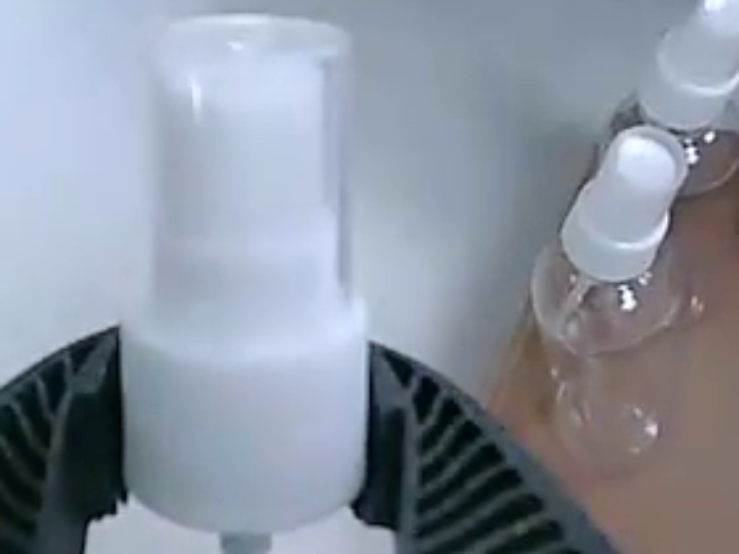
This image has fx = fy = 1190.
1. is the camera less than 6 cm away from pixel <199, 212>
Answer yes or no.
No.
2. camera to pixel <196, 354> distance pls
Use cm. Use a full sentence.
Pixel <196, 354> has a depth from the camera of 11.8 cm.
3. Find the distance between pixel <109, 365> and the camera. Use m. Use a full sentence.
The estimated depth of pixel <109, 365> from the camera is 0.125 m.
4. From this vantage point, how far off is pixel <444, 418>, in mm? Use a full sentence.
The depth of pixel <444, 418> is 123 mm.
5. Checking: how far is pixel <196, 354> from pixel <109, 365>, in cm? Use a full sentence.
The 3D distance between pixel <196, 354> and pixel <109, 365> comes to 1.3 cm.
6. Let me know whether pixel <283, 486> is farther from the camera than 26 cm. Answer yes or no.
No.
